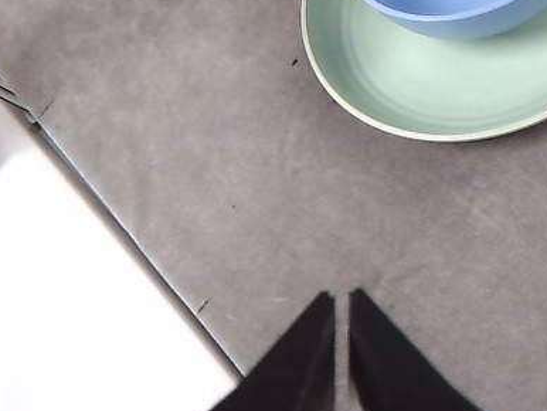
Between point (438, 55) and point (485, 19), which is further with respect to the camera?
point (438, 55)

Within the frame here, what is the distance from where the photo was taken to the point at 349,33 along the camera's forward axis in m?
0.380

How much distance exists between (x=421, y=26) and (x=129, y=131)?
0.231 metres

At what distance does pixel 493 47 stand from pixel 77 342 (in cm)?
30.4

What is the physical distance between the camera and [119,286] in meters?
0.414

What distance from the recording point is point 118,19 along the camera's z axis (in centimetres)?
49.4

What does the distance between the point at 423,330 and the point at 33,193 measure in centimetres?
30.2

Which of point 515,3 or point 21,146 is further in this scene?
point 21,146

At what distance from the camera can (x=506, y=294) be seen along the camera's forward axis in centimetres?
29.5

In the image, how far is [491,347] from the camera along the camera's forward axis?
0.293 metres

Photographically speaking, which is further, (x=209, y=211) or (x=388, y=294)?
(x=209, y=211)

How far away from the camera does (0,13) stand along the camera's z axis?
0.574m

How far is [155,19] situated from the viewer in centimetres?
47.4

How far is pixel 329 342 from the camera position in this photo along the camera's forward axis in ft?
0.342

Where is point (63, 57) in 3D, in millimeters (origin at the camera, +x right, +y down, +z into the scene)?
(-163, -116, 513)

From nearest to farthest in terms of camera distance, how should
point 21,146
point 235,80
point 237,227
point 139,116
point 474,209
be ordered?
1. point 474,209
2. point 237,227
3. point 235,80
4. point 139,116
5. point 21,146

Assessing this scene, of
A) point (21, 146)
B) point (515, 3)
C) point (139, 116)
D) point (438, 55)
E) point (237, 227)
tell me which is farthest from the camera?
point (21, 146)

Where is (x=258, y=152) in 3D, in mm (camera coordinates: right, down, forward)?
(-9, -33, 393)

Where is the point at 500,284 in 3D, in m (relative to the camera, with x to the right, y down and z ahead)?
(0.108, 0.038, 0.298)

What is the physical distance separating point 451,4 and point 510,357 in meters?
0.190

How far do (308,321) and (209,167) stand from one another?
1.003 feet

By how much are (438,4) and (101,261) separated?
0.263 meters

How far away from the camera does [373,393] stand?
0.297 ft
